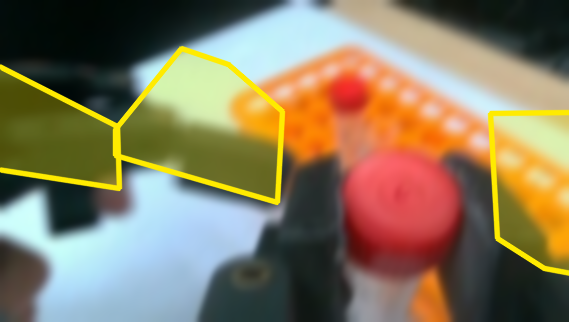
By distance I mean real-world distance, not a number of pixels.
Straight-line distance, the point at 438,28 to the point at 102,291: 17.4 in.
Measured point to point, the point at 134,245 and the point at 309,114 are 5.8 in apart.
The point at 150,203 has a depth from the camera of 14.6 in.
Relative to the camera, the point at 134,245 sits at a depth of 13.5 in.
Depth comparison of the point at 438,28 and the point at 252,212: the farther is the point at 438,28.
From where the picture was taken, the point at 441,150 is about 12.0 in away.
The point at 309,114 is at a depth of 13.8 in.
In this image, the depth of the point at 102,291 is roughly 12.6 in.
